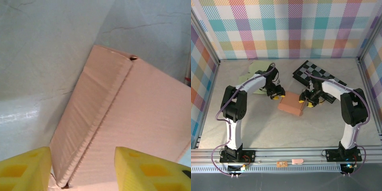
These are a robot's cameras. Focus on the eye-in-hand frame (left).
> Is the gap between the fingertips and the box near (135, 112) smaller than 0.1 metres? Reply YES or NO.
YES
